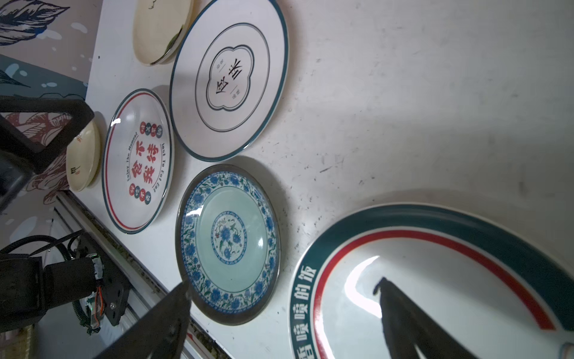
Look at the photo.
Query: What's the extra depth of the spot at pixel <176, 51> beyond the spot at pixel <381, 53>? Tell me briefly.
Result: Just about 144 millimetres.
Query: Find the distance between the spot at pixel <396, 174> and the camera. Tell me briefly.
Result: Its depth is about 152 millimetres.
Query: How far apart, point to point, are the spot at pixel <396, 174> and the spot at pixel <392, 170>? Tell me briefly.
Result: Estimated: 4 millimetres.
